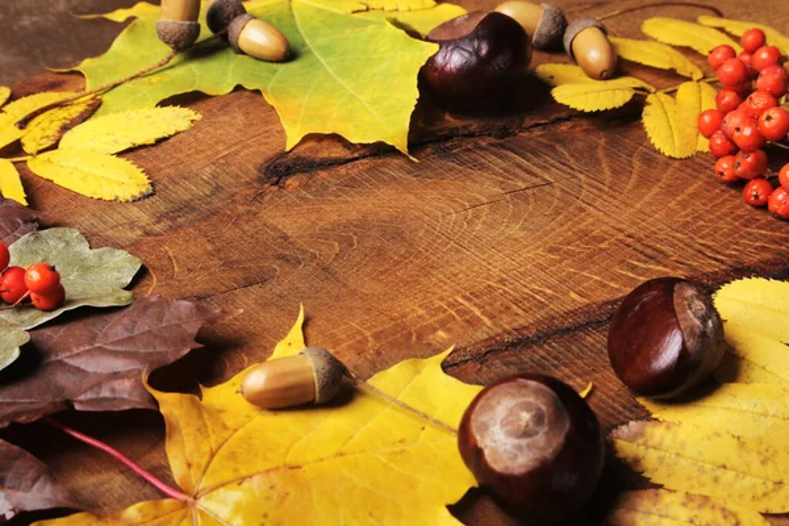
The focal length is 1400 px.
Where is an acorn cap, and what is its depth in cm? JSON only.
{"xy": [325, 372], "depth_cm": 31.9}
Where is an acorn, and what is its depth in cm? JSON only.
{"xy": [295, 380], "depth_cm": 31.8}
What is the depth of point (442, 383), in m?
0.328
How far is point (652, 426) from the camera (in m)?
0.317
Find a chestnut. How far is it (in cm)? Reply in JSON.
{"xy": [533, 446], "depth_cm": 29.0}
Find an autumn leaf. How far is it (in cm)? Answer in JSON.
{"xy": [706, 463], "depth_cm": 30.9}
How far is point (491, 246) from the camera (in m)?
0.378
